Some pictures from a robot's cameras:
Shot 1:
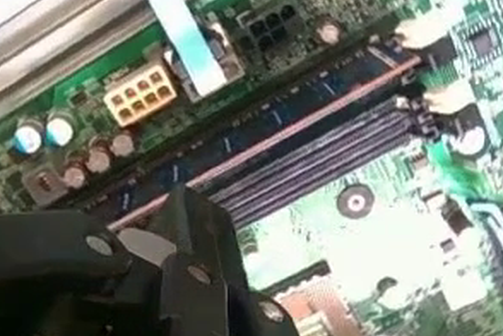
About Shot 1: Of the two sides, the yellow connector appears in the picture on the left.
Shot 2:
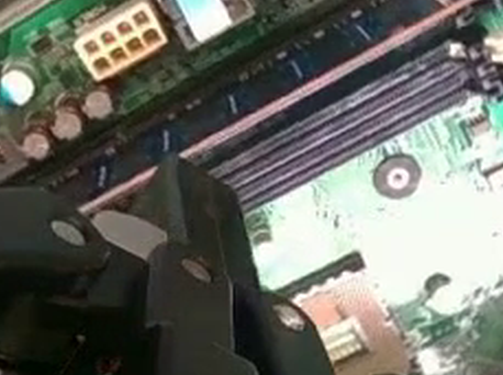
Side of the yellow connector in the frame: left.
